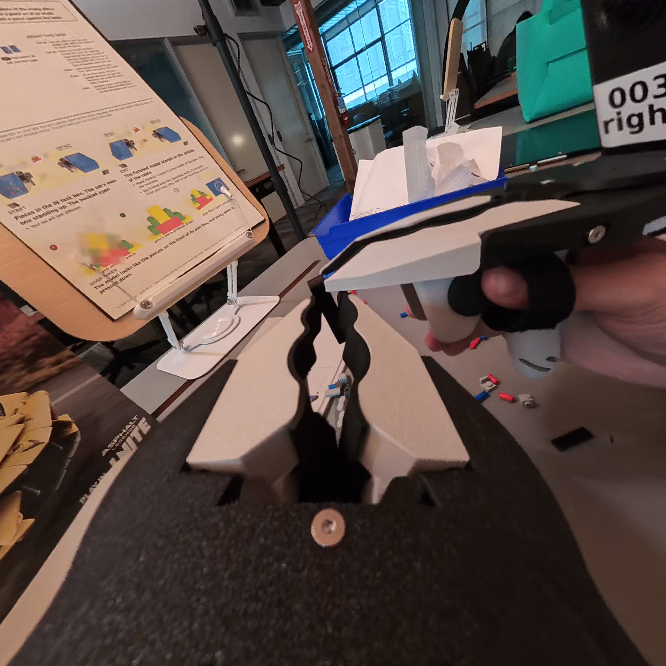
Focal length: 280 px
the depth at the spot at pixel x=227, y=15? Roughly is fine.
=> 149 inches.
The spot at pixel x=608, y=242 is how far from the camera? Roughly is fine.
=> 4 inches.
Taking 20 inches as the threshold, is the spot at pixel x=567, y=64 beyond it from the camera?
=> Yes.
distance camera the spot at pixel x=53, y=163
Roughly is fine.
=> 13 inches.
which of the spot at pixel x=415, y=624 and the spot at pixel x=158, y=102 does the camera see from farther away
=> The spot at pixel x=158, y=102.
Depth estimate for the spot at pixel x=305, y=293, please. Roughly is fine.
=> 21 inches.
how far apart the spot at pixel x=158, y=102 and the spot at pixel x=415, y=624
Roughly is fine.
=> 25 inches.
